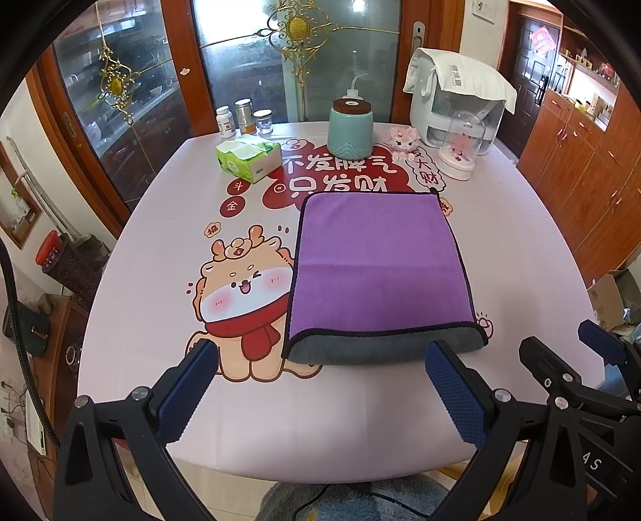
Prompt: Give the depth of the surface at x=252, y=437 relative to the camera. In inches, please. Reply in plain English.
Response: The surface at x=252, y=437 sits 10.3 inches from the camera.

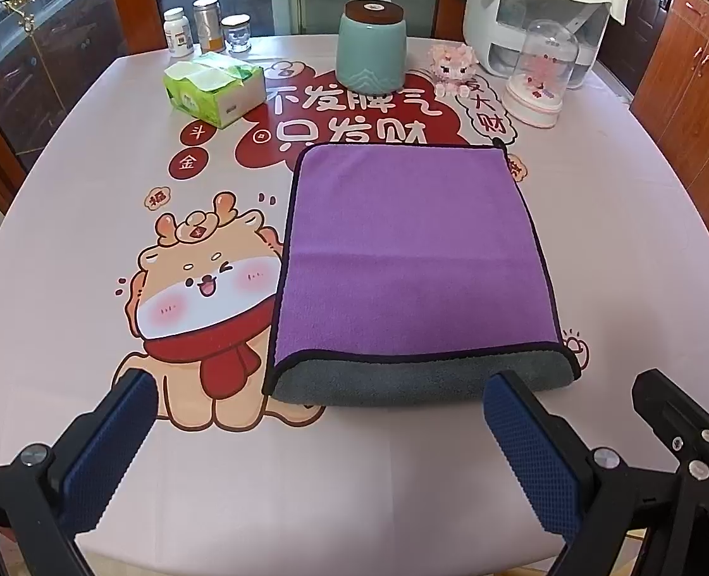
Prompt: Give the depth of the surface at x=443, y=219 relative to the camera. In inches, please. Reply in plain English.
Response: The surface at x=443, y=219 sits 17.0 inches from the camera.

